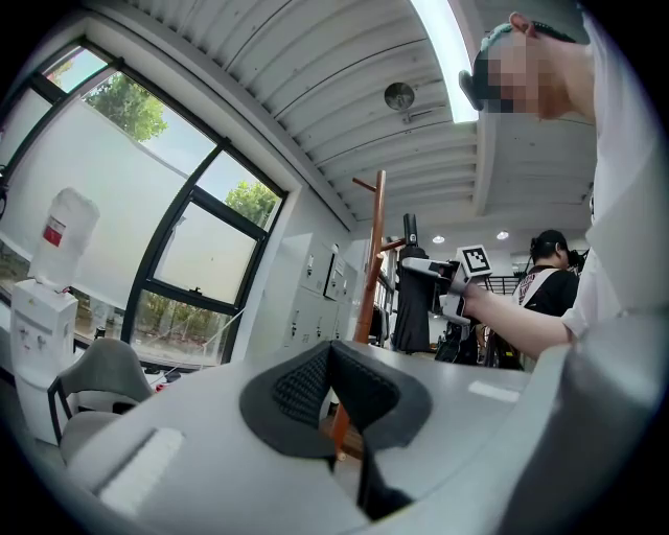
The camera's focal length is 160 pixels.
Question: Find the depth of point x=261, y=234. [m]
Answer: 1.62 meters

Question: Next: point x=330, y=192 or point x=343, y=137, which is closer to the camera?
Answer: point x=343, y=137

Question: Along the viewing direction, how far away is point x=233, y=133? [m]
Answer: 1.13 meters

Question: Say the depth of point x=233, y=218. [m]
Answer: 1.35 meters

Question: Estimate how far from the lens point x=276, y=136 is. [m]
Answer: 1.28 meters

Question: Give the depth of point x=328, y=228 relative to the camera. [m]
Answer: 2.26 meters

